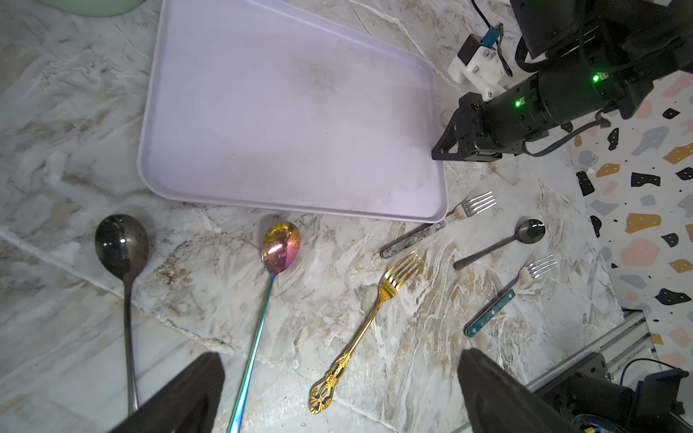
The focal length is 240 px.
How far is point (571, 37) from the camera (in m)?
0.207
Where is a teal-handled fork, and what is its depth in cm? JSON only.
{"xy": [513, 292], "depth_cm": 38.6}
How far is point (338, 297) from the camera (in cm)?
28.4
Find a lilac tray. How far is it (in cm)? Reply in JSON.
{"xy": [292, 112], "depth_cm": 30.6}
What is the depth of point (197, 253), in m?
0.240
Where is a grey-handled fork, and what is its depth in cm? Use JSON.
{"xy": [439, 225], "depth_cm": 36.3}
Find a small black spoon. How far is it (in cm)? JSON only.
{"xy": [524, 232], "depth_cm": 41.7}
